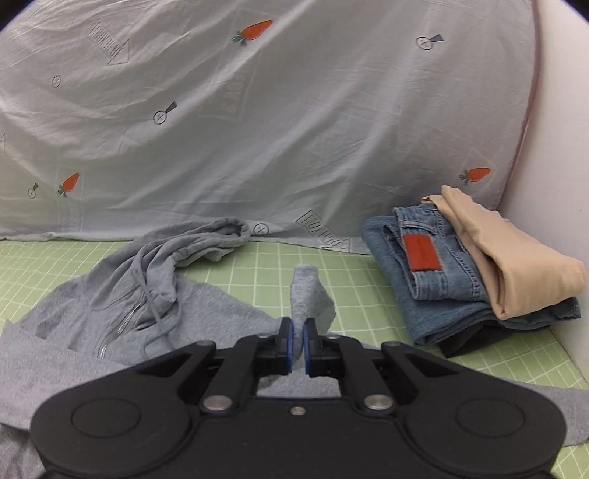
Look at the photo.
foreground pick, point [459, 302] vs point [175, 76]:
point [459, 302]
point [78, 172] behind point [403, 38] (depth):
9.4 cm
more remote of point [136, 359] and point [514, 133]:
point [514, 133]
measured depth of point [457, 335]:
29.1 cm
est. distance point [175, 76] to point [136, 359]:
44.4 cm
